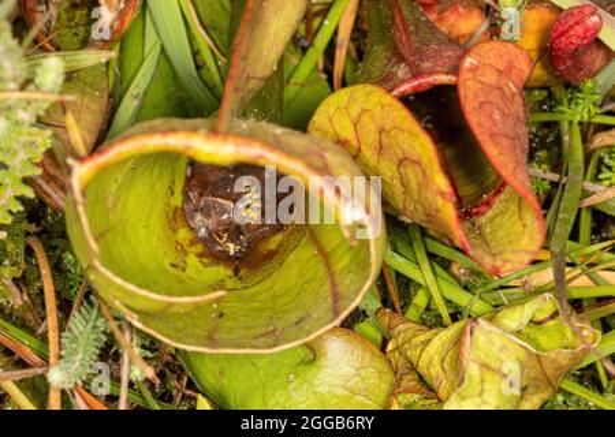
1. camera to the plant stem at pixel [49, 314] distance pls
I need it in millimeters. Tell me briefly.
The depth of the plant stem at pixel [49, 314] is 156 millimetres.
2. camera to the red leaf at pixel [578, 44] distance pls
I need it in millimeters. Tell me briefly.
The depth of the red leaf at pixel [578, 44] is 157 millimetres.
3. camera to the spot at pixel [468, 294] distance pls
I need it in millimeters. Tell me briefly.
The depth of the spot at pixel [468, 294] is 165 millimetres.
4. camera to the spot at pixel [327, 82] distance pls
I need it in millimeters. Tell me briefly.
The depth of the spot at pixel [327, 82] is 175 millimetres.
